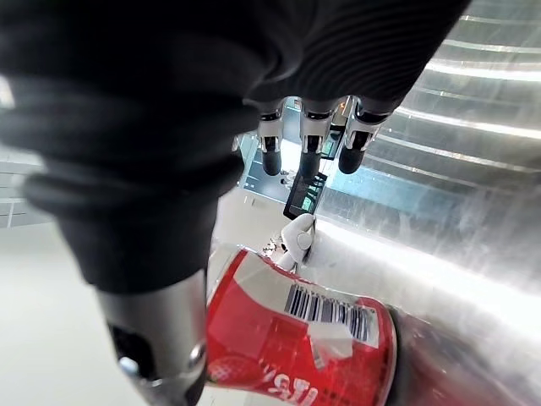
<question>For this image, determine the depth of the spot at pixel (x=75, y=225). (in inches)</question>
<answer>around 2 in</answer>
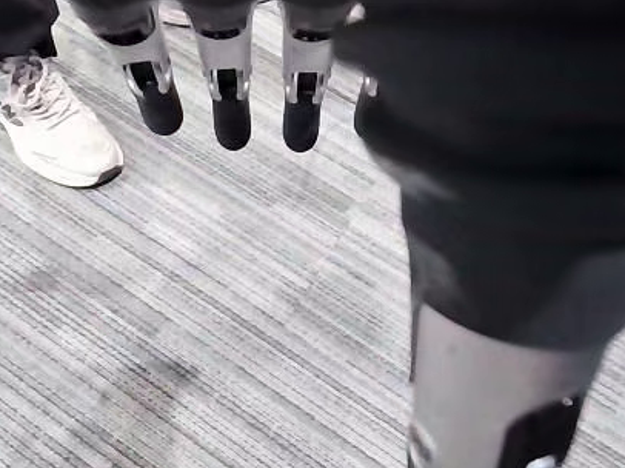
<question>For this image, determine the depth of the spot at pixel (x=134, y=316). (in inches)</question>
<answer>around 21 in</answer>
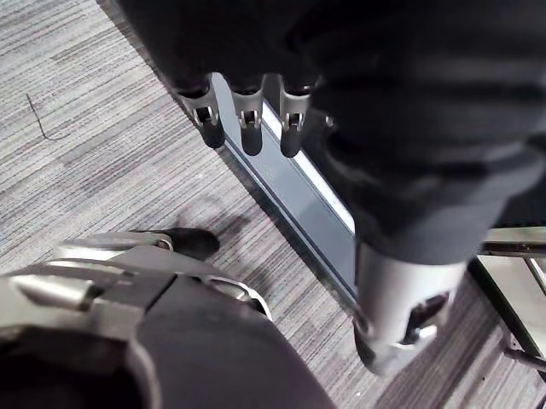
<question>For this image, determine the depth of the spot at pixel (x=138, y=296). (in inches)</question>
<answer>around 5 in</answer>
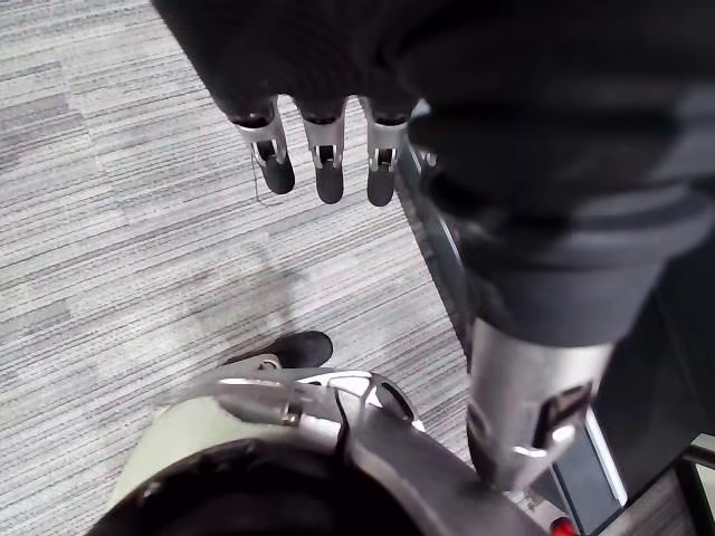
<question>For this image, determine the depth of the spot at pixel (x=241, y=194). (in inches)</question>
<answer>around 23 in</answer>
